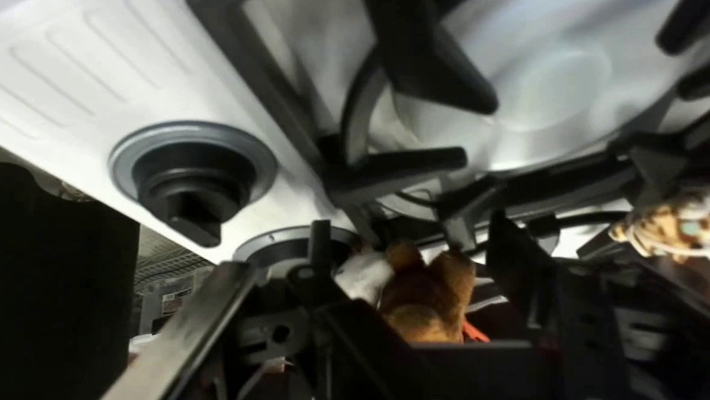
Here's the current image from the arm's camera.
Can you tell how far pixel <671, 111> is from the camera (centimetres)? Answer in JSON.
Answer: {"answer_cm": 13.4}
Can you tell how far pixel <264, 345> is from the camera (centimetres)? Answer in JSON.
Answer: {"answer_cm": 10.7}
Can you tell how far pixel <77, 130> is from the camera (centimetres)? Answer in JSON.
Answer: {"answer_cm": 11.1}
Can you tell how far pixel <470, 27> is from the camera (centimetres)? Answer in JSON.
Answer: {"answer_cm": 9.8}
